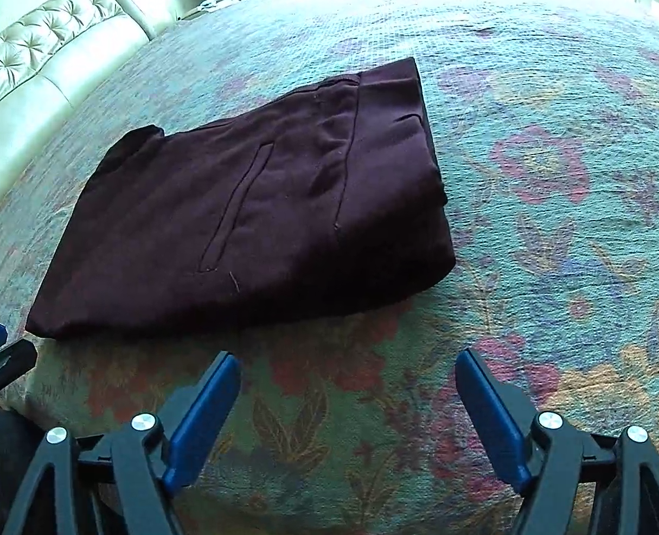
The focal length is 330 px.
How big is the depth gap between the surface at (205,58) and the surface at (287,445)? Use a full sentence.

Relative to the camera, the surface at (205,58) is deeper than the surface at (287,445) by 415 millimetres.

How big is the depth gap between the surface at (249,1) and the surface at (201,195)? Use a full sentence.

Relative to the camera, the surface at (249,1) is deeper than the surface at (201,195) by 790 millimetres.

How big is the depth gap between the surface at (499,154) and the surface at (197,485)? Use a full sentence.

Relative to the camera, the surface at (499,154) is deeper than the surface at (197,485) by 61 millimetres.

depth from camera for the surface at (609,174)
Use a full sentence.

The surface at (609,174) appears at a camera distance of 154 millimetres.

